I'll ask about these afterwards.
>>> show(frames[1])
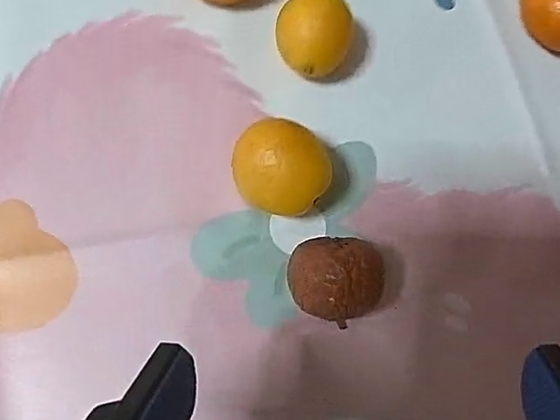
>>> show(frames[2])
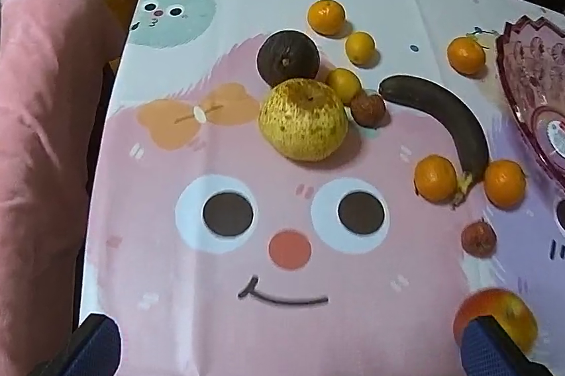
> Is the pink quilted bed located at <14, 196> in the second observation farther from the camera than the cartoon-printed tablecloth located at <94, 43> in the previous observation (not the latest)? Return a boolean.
True
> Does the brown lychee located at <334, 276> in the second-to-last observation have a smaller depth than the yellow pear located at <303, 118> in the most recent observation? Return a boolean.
True
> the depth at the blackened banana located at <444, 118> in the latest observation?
38.2 centimetres.
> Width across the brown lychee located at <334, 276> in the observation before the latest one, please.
3.3 centimetres.
